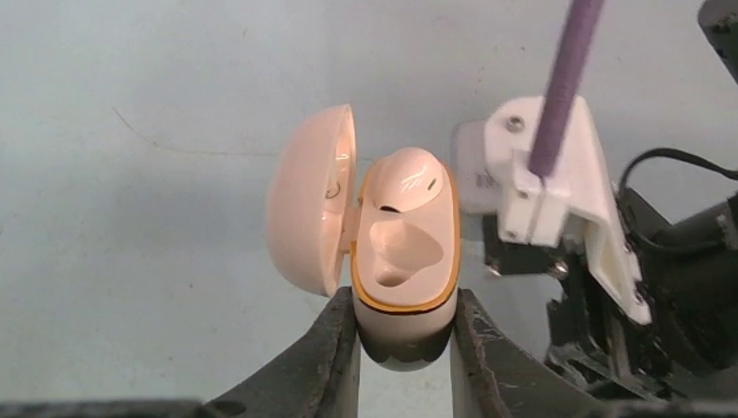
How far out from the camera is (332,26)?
0.424m

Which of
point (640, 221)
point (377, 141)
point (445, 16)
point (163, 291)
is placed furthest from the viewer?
point (445, 16)

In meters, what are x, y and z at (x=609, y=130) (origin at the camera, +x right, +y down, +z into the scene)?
(0.192, -0.062, 0.436)

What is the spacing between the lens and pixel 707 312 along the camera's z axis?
6.99 inches

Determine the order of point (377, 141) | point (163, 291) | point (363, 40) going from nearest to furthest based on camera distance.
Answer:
point (163, 291) < point (377, 141) < point (363, 40)

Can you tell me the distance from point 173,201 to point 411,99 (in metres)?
0.177

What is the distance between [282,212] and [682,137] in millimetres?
450

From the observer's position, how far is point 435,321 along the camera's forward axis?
0.111m

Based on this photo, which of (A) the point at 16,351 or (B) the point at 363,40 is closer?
(A) the point at 16,351

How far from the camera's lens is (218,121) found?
34.6 cm

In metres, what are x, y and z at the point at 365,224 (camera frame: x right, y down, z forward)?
(0.000, 0.003, 0.121)

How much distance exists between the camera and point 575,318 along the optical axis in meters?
0.181

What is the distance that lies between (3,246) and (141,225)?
5.8 cm

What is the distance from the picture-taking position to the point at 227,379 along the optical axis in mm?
260

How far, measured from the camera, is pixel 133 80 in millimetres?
350

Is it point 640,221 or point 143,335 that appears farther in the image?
point 143,335

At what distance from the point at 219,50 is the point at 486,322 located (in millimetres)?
318

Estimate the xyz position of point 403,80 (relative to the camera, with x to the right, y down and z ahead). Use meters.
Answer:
(0.026, -0.091, 0.408)

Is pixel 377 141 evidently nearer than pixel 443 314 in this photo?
No

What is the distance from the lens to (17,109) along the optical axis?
0.320 metres

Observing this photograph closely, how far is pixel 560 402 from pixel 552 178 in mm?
80

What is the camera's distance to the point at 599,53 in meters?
0.497

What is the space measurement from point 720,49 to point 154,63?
1.034 ft
